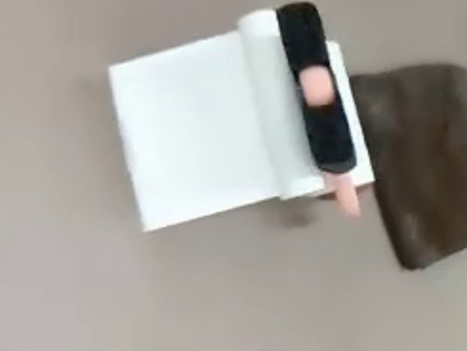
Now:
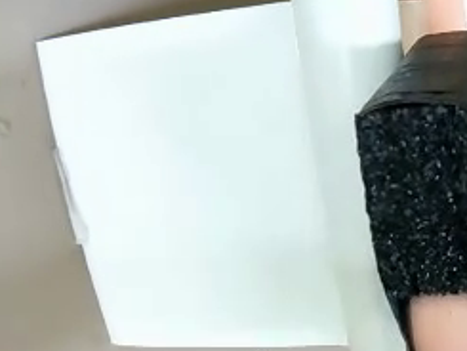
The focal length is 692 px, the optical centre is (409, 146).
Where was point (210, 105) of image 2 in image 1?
[205, 83]
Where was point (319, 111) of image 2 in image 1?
[257, 66]
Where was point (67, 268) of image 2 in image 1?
[126, 185]
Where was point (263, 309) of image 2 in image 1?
[236, 183]
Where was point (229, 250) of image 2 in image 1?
[217, 154]
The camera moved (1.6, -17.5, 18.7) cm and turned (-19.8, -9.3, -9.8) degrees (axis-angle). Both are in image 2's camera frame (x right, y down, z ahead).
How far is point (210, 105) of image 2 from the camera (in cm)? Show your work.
In image 1: (205, 83)
Lens distortion: too large to triangulate
Estimated depth ≈ 18.5 cm
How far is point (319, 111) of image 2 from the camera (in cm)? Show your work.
In image 1: (257, 66)
Lens distortion: small
Corrected for the turn = (257, 66) rotated by (19.8, 9.3, 9.8) degrees = (401, -210)
Shift in y = -210 - 111 = -321 px
Pixels from centre = -210 - 146 = -356 px
Depth = (focal length × move down - pixels from centre × move ahead) / shift = (692 × (-17.5) - (-356) × 18.7) / (-321) = (-12110 - (-6657.2)) / (-321) = -5452.8 / (-321) = 17.0 cm
